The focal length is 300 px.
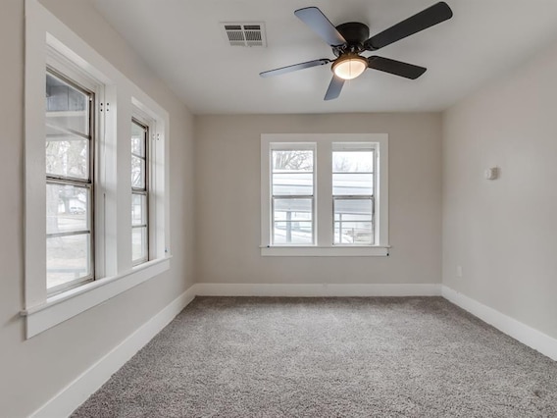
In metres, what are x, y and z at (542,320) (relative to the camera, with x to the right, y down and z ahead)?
(2.19, 0.92, 2.42)

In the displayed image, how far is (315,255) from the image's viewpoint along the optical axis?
4.08 meters

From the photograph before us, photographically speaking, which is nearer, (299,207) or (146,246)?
(146,246)

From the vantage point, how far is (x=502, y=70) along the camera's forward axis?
9.05ft

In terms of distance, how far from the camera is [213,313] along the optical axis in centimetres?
341

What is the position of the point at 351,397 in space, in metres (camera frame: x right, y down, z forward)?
(0.46, 1.20, 1.87)

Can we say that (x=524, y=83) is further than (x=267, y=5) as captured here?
Yes

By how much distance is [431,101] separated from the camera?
360 centimetres

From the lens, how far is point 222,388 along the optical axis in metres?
1.99

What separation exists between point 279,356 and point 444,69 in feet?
9.73

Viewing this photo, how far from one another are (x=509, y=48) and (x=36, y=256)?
3.58 metres

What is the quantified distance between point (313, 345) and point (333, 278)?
5.11 ft

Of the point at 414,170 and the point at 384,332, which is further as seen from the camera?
the point at 414,170

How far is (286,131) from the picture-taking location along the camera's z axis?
4049 millimetres

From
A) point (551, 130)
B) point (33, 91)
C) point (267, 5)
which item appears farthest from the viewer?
point (551, 130)

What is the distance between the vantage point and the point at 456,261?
12.1 feet

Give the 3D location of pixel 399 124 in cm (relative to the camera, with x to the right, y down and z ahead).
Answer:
(165, -116, 402)

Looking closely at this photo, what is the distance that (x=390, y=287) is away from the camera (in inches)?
159

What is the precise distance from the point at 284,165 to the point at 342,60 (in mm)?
2136

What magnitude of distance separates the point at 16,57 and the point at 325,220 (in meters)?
3.37

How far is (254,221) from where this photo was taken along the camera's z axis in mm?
4107

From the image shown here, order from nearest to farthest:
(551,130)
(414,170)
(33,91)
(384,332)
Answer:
(33,91) < (551,130) < (384,332) < (414,170)

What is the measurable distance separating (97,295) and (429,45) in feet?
10.1
